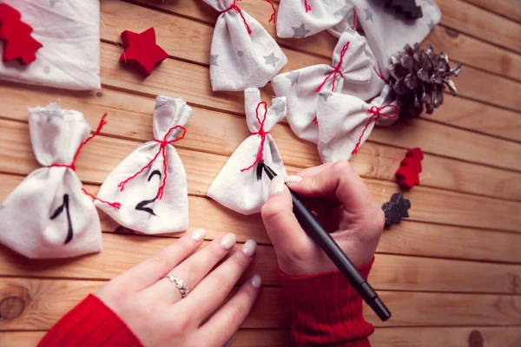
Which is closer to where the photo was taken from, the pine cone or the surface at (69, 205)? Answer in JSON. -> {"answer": "surface at (69, 205)"}
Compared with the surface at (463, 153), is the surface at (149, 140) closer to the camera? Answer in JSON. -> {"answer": true}
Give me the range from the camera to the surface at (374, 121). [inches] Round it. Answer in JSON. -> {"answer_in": 23}
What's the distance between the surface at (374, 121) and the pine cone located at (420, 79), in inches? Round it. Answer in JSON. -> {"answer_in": 2}
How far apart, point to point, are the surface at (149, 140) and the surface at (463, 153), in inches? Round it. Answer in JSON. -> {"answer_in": 13}
